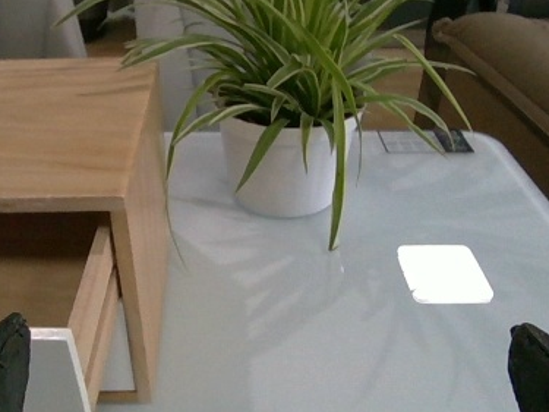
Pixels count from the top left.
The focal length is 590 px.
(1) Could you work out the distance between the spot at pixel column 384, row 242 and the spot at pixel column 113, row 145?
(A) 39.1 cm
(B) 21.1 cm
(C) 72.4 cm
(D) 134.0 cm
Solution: A
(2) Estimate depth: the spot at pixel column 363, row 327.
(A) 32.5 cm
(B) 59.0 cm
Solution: B
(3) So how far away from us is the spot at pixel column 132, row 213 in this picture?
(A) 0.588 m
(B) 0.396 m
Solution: B
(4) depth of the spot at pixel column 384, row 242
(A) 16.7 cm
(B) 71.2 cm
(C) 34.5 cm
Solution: B
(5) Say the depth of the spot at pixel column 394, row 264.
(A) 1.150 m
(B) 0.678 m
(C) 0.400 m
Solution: B
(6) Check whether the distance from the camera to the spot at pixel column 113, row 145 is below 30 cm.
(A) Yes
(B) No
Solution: B
